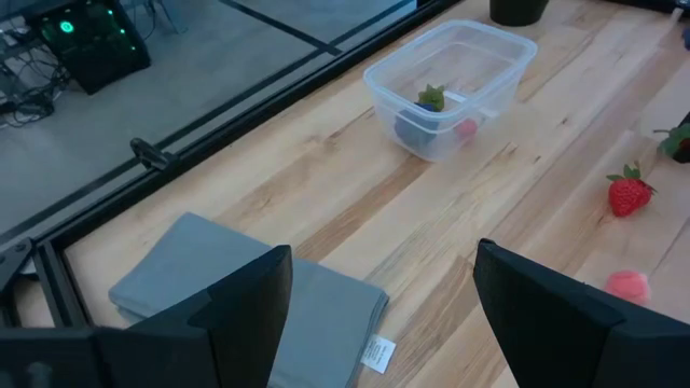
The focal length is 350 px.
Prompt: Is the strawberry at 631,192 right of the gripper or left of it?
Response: right

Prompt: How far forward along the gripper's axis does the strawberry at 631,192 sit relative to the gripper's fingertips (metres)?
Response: 0.206

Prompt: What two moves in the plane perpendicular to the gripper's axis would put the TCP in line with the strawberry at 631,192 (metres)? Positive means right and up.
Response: 0.251, -0.049

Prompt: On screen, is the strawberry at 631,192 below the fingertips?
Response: no

